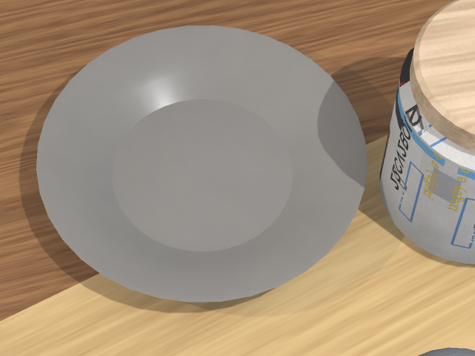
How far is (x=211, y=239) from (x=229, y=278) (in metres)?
0.028

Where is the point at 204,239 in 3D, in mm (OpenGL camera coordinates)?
(-15, -27, -559)

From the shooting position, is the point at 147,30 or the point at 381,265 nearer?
the point at 381,265

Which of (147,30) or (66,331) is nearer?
(66,331)

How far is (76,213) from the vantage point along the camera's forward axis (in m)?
0.553

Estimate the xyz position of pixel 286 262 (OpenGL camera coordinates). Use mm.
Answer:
(21, -36, -540)

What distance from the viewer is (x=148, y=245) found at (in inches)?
21.82

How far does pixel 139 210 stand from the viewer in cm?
56.7

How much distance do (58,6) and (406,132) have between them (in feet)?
0.696

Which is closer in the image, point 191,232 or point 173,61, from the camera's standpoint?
point 191,232

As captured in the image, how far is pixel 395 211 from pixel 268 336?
79 mm

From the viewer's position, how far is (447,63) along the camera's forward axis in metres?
0.495

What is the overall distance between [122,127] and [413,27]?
0.156m

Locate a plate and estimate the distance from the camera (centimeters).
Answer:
(201, 163), 58.1 centimeters

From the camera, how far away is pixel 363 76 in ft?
2.014

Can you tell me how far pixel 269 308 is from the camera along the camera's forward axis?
546mm

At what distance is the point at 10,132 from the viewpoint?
0.593m

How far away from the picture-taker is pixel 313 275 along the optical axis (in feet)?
1.821
